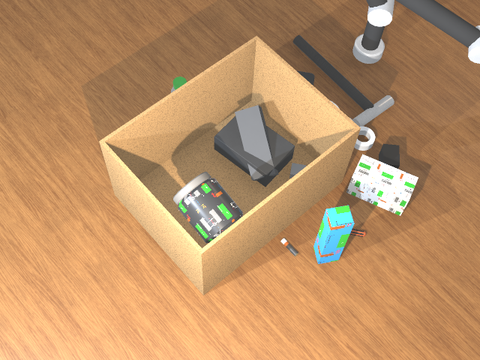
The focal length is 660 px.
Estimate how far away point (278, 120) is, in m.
1.52
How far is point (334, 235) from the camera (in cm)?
125.1
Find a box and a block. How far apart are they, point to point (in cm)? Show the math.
Box: at (382, 184), depth ≈ 138.5 cm
Block: at (390, 155), depth ≈ 145.4 cm
Difference across the image ≈ 7.2 cm
Depth difference = 145.4 - 138.5 = 6.9 cm
Total distance = √(difference across the image² + depth difference²) = √(7.2² + 6.9²) = 10.0 cm
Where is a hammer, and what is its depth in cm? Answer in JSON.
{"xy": [346, 85], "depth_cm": 157.0}
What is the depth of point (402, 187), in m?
1.38
